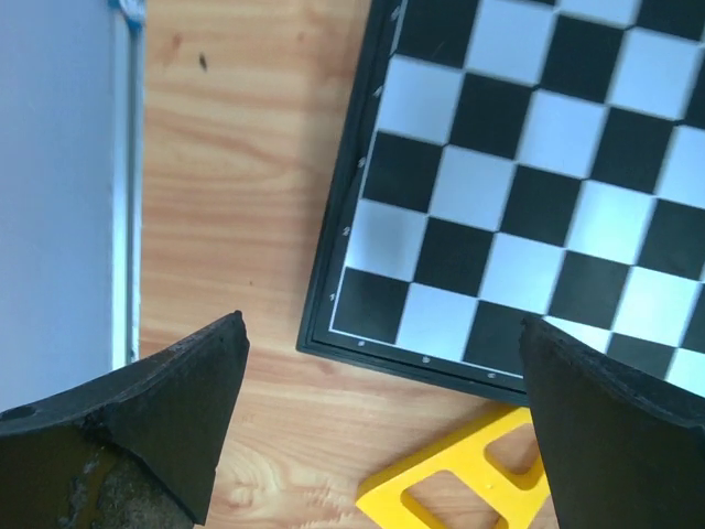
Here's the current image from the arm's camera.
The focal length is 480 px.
### In the approach direction, what's the distance between the fingertips and the black-and-white checked board located at (597, 186)?
9.9 cm

### What lateral correction lines the TCP up with the black-and-white checked board located at (597, 186)?
right 10.5 cm

